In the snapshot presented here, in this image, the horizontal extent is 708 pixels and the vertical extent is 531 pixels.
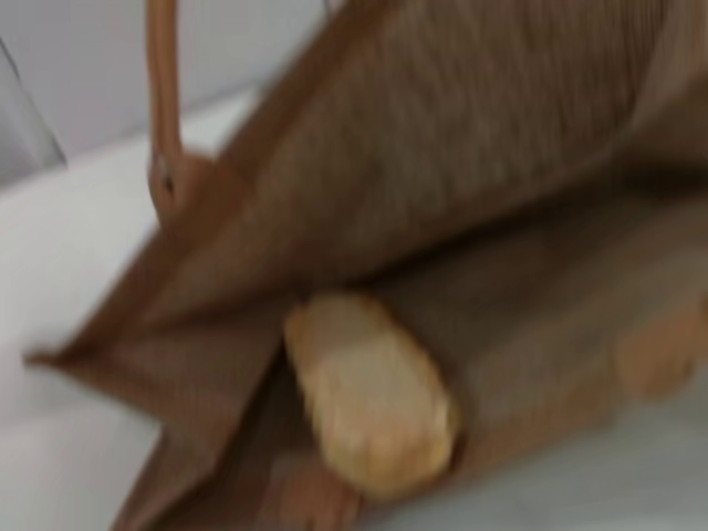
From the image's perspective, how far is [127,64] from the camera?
2.656ft

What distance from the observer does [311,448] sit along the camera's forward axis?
12.75 inches

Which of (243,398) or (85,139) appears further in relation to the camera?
(85,139)

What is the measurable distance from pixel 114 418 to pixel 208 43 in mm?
582

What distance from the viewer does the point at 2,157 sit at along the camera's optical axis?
79.0 centimetres

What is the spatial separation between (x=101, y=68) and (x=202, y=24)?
13.4cm

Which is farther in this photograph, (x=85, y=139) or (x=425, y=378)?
(x=85, y=139)

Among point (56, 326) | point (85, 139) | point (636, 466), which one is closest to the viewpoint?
point (636, 466)

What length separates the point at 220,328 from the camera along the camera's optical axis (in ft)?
1.169

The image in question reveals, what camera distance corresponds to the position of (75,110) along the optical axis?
0.803 meters

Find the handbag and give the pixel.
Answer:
(499, 187)

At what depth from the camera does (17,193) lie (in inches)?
28.88

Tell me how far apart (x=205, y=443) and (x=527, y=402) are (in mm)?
147

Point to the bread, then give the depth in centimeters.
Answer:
(371, 393), 30.5 centimeters

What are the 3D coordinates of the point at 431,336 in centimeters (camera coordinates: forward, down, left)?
(37.2, 3.9, -3.9)

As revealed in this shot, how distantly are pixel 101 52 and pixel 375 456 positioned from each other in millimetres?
682

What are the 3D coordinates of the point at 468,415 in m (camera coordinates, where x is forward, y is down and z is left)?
(0.319, 0.071, -0.051)

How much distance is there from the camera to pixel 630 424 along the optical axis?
0.309 metres

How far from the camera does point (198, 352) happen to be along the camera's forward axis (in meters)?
0.338
